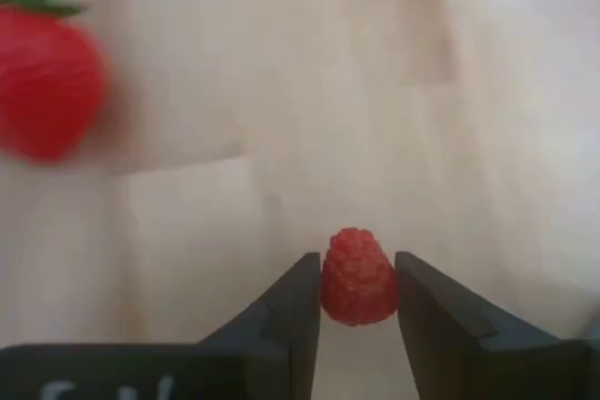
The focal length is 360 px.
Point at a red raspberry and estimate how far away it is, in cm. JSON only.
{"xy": [359, 276], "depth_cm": 9.4}
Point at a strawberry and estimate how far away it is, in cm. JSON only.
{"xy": [29, 78], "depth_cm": 9.1}
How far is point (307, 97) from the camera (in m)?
0.138
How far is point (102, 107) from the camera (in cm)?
12.0
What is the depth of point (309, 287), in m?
0.081
